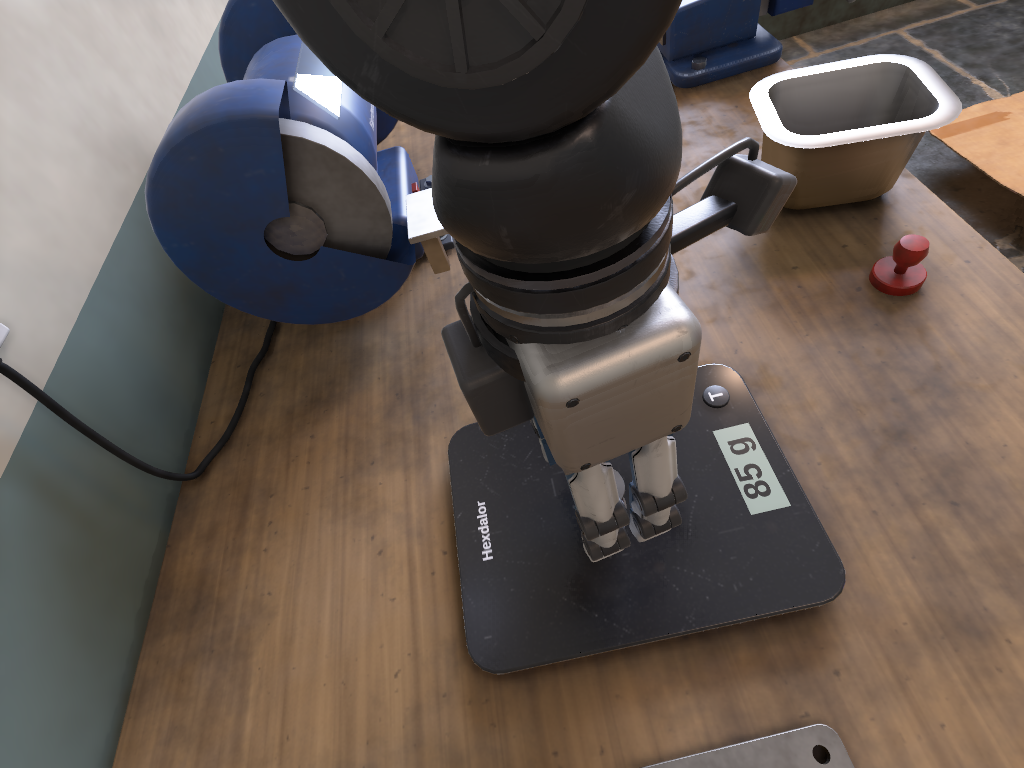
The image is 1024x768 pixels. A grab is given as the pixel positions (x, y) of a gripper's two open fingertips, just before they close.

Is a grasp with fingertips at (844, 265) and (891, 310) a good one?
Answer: No

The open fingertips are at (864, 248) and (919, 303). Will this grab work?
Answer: Yes

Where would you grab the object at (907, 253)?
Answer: [[867, 264], [932, 281]]

